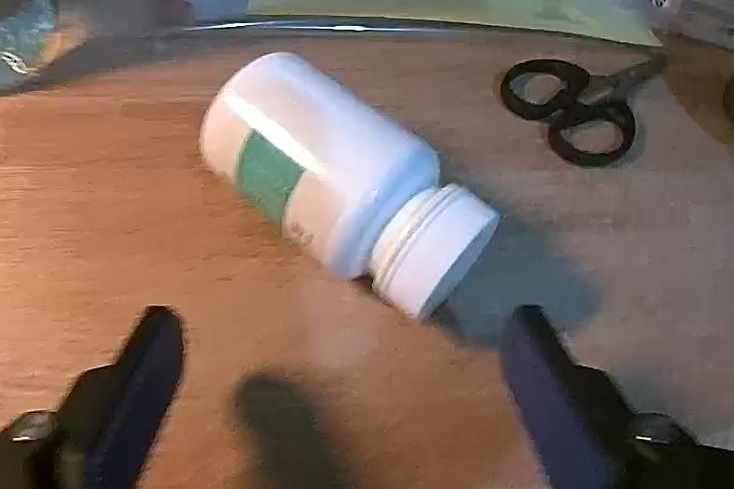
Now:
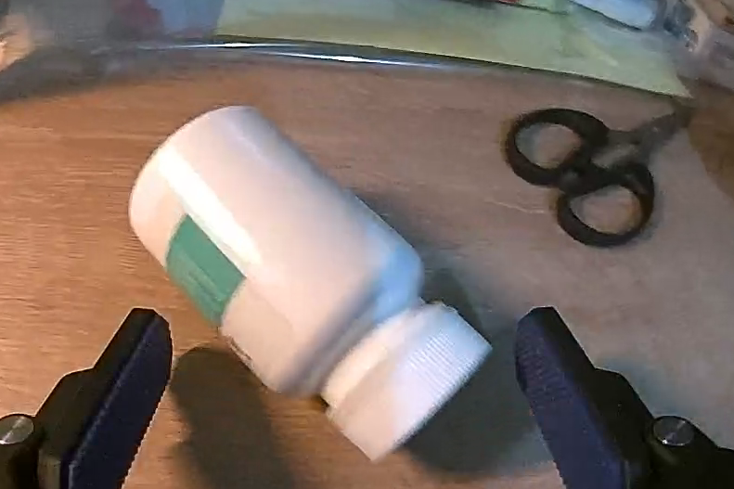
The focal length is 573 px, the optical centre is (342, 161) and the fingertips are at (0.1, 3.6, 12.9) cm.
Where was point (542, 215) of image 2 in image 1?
[537, 143]
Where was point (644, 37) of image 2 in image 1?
out of view
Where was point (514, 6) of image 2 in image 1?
out of view
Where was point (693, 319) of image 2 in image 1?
[680, 225]
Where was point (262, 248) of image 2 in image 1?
[313, 150]
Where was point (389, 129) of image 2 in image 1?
[402, 83]
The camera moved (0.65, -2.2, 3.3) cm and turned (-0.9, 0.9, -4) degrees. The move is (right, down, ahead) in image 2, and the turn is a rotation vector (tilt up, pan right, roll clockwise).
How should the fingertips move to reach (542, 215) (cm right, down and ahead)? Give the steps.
Same point in image 1: (537, 143)
Lens distortion: small
With the camera's turn undone = (537, 143) rotated by (0.9, -0.9, 4) degrees = (528, 147)
Disparity in y = 147 - 215 = -68 px
Pixels from centre = 147 - 161 = -14 px
Depth = (focal length * move down - pixels from centre * move ahead) / disparity = (573 * (-2.2) - (-14) * 3.3) / (-68) = (-1260.6 - (-46.2)) / (-68) = -1214.4 / (-68) = 17.9 cm
Right of the camera: about 6.5 cm
Down from the camera: about 1.8 cm
Offset = (right, down, depth) - fingertips = (6.5, 1.8, 17.9) - (0.1, 3.6, 12.9) = (6.4, -1.8, 5.0) cm
Between the fingers? no
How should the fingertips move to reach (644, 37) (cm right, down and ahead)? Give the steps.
Same point in image 1: out of view, so can't triangulate
Depth: about 24.5 cm
Right of the camera: about 14.6 cm
Down from the camera: about -6.0 cm
Offset = (right, down, depth) - fingertips = (14.6, -6.0, 24.5) - (0.1, 3.6, 12.9) = (14.5, -9.6, 11.6) cm
Between the fingers? no
